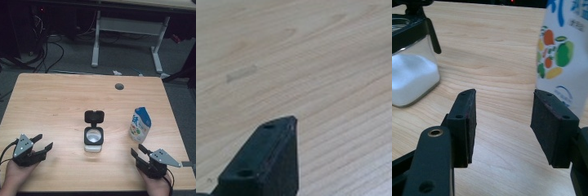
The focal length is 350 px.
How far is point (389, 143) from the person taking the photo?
0.183 meters

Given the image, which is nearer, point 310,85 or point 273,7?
point 310,85

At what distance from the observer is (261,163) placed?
77 mm

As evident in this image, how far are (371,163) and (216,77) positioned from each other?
4.98 inches

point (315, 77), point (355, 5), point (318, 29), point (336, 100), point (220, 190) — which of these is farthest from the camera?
point (355, 5)

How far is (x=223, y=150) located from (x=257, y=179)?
0.413 feet

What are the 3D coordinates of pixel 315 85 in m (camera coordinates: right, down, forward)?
(0.015, -0.008, 0.232)

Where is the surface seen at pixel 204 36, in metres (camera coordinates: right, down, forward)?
(-0.069, -0.049, 0.299)

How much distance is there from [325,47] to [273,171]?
202 mm

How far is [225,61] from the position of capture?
0.265 meters

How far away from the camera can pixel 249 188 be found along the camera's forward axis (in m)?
0.071

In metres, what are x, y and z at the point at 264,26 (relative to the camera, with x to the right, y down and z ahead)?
(-0.023, -0.059, 0.306)

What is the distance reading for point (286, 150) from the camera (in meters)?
0.089

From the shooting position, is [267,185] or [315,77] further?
[315,77]

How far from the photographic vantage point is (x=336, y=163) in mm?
177

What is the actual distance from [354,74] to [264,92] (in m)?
0.062

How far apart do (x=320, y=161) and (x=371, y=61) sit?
101 mm

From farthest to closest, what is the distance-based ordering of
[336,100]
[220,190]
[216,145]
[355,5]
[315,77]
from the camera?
[355,5] → [315,77] → [336,100] → [216,145] → [220,190]

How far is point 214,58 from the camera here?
269 mm

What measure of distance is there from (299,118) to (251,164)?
0.132m

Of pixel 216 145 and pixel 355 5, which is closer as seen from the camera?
pixel 216 145

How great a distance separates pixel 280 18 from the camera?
315 millimetres

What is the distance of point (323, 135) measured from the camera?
194 mm
